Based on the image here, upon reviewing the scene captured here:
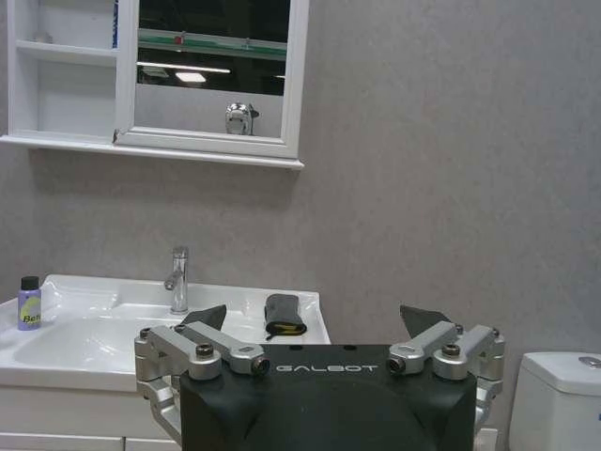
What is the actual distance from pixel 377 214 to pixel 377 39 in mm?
491

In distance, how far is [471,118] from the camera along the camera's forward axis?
1086 mm

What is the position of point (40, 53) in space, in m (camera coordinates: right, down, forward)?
(-0.639, -0.445, 0.912)

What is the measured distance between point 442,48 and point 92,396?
1.20m

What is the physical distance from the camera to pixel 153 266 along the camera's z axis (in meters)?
1.05

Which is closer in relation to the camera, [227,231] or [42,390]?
[42,390]

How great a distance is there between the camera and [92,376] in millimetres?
645

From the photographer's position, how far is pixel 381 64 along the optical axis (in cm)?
101.7

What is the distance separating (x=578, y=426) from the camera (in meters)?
0.97

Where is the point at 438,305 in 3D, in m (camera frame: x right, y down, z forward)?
(0.455, 0.243, 1.156)

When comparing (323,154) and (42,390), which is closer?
(42,390)

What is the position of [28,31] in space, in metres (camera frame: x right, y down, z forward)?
(-0.653, -0.488, 0.891)

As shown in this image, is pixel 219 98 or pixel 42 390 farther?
pixel 219 98

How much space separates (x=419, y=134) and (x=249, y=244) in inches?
23.45

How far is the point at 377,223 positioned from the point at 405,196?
4.50 inches

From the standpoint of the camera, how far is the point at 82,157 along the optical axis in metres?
0.97

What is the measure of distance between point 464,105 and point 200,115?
0.76 m

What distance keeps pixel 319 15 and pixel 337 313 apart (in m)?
0.85

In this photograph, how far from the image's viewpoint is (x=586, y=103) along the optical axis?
3.696 feet

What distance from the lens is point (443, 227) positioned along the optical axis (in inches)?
44.51

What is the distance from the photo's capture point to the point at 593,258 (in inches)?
47.00
